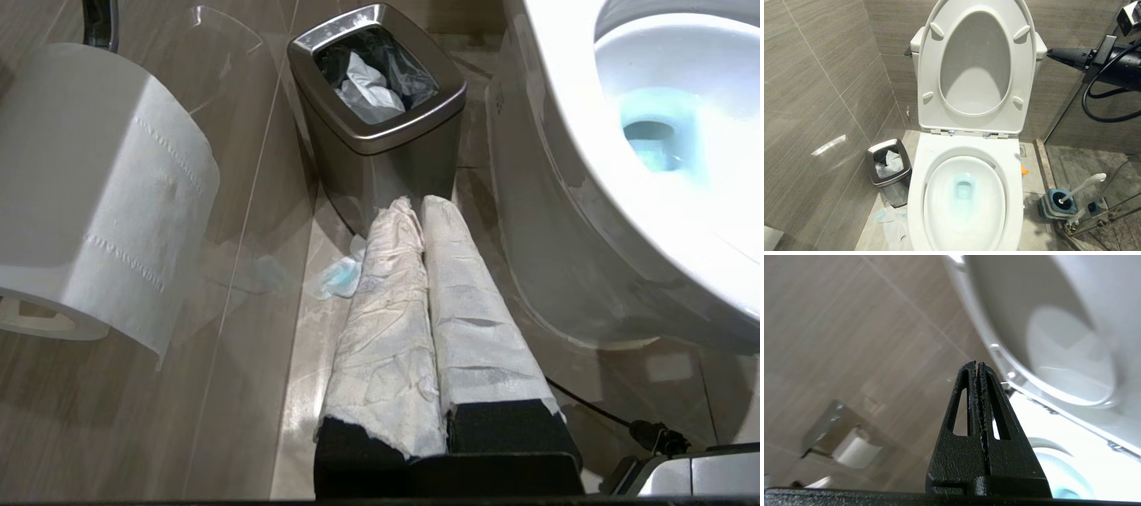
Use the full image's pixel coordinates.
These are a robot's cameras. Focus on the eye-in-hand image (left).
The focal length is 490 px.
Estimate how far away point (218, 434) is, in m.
0.502
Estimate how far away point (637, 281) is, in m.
0.415
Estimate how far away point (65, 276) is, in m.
0.160
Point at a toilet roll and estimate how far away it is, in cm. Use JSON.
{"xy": [78, 183], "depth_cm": 17.2}
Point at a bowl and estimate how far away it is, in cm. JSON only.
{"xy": [564, 116], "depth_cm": 42.2}
